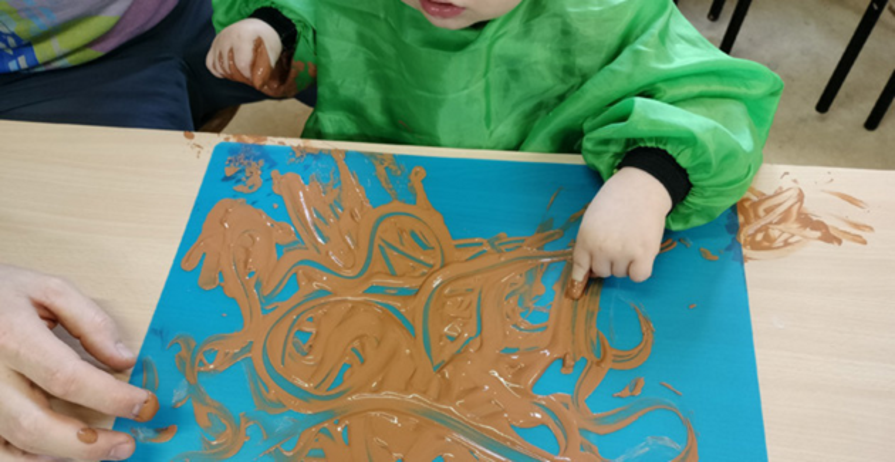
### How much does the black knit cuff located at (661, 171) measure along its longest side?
5.5 cm

